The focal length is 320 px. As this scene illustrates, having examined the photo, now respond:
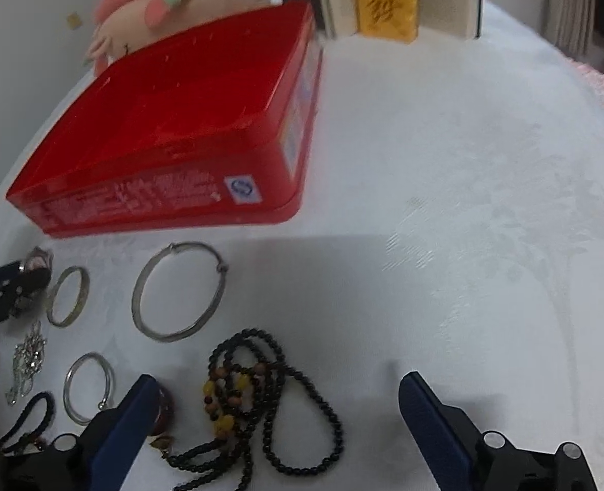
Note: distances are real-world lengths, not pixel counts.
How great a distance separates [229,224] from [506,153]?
19.2 centimetres

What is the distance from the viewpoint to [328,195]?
18.2 cm

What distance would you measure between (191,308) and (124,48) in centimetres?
42.9

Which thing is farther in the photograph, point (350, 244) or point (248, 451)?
point (350, 244)

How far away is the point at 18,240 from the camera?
0.254 m

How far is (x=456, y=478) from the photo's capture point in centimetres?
5.9

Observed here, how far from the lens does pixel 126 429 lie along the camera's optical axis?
71 mm

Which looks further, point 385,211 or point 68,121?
point 68,121

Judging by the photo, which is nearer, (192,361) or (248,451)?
(248,451)

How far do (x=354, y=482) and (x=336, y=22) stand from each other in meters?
0.402

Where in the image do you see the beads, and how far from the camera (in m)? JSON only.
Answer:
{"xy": [250, 400], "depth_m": 0.124}

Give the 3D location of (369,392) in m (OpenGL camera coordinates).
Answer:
(0.029, -0.061, -0.120)

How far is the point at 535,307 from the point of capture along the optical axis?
0.123 m

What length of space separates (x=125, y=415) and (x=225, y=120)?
24.1cm

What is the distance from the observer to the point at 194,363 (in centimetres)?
14.2

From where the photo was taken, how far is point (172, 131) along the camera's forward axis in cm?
26.5

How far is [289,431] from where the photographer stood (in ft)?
0.382

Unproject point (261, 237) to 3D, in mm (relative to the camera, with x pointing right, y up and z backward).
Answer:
(-22, 4, -175)
